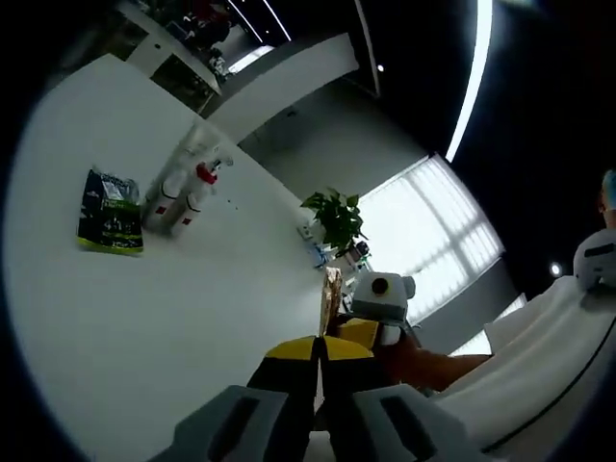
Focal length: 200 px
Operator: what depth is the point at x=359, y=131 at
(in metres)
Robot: about 2.65 metres
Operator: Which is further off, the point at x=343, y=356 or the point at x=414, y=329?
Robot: the point at x=414, y=329
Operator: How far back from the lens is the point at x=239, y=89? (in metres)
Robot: about 1.76 metres
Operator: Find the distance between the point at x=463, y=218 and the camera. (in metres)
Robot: about 2.27 metres
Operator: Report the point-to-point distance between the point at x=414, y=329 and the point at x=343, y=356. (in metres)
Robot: about 2.59 metres
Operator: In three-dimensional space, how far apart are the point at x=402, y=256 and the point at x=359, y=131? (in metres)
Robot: about 1.90 metres
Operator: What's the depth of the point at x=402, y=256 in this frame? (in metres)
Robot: about 2.34 metres
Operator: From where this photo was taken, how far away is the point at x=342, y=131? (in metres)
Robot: about 2.69 metres
